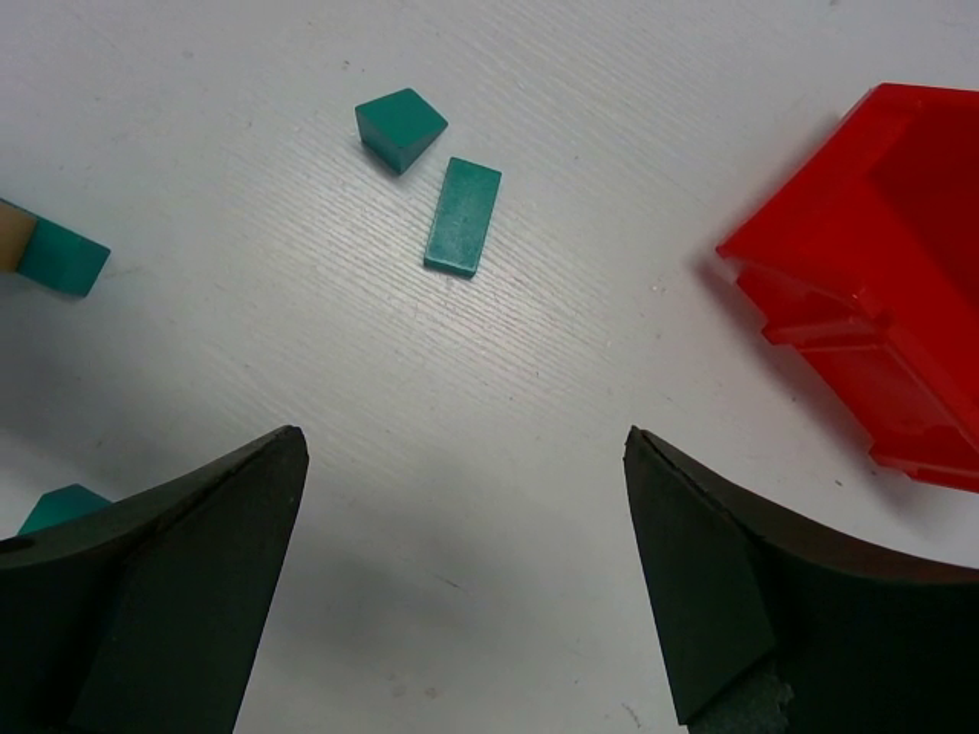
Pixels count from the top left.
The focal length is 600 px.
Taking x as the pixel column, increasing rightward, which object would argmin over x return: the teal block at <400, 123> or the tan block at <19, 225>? the tan block
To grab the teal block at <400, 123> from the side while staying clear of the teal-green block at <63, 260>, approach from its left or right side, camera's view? right
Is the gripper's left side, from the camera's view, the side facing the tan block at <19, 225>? yes
